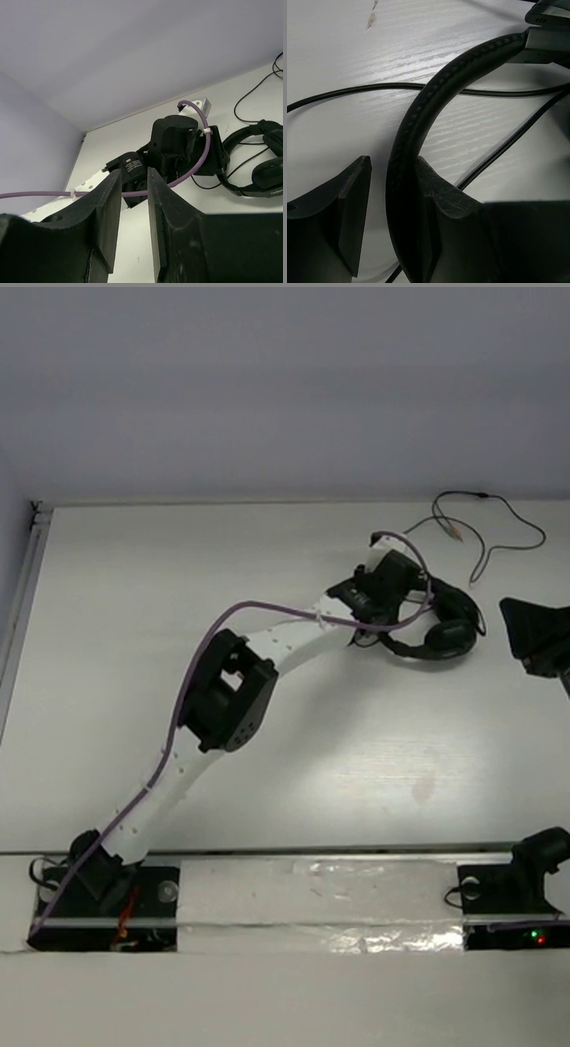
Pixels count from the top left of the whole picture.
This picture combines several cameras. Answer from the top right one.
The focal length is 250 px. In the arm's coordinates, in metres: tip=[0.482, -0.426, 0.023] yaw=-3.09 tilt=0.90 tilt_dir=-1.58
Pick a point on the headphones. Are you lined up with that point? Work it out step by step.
Headphones: pixel (449, 83)
Where the gripper would land if it went straight down: (389, 159)
Offset right in the picture ~ 0.026 m
Offset up in the picture ~ 0.038 m
Picture right, in the arm's axes = (cos(yaw), sin(yaw)) = (cos(-3.09), sin(-3.09)) = (-0.999, -0.052)
Picture up, in the arm's axes = (-sin(yaw), cos(yaw)) = (0.052, -0.999)
Move = offset right * picture right + offset up * picture up = 0.026 * (-0.999, -0.052) + 0.038 * (0.052, -0.999) = (-0.024, -0.039) m
New position = tip + move = (0.482, -0.426) + (-0.024, -0.039) = (0.458, -0.465) m
Distance to move = sqrt((-0.024)**2 + (-0.039)**2) = 0.046 m
Lined up (within 0.02 m)? 0.046 >= 0.02, so no
